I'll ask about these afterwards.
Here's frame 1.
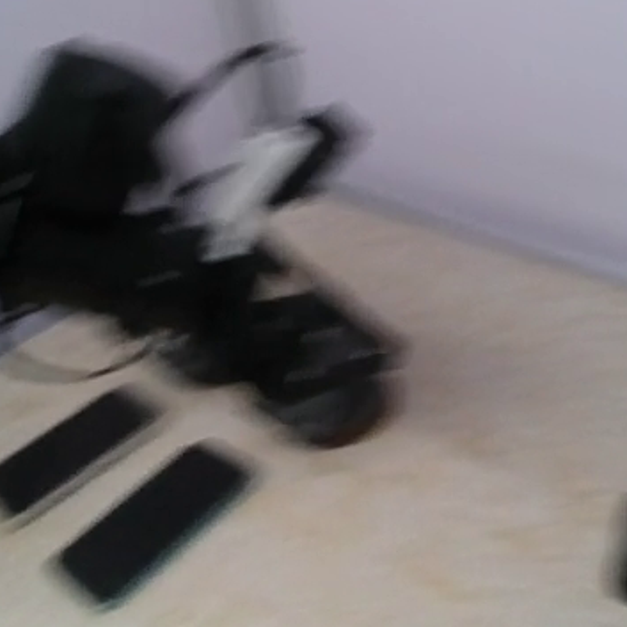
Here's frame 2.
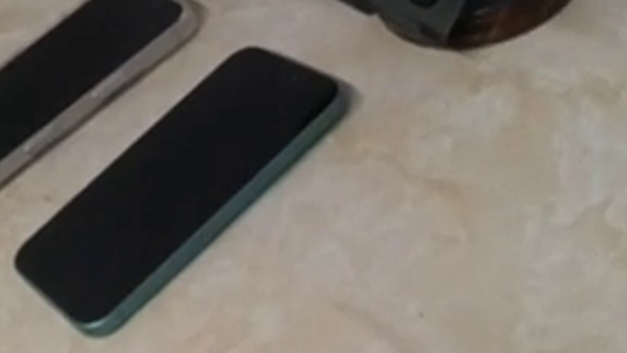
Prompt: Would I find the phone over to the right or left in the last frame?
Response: Left.

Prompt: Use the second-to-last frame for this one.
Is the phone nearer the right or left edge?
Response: Left.

